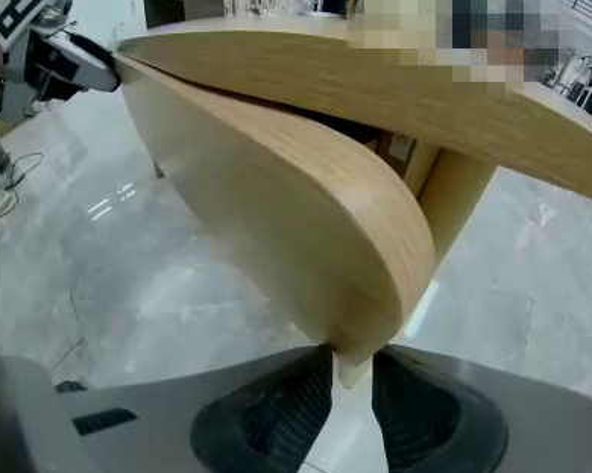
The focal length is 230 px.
From where the picture was taken, pixel (547, 276) is about 0.439 m away.
For pixel (566, 216) versus pixel (410, 334), the deeper object is pixel (566, 216).
The z-distance from the camera to pixel (551, 305) is 0.382 m.
From where the picture was taken, pixel (337, 405) is about 0.346 m away.
Pixel (419, 335) appears at a camera distance of 0.401 m.
The distance between the camera and pixel (518, 367) comes out to 0.315 m.
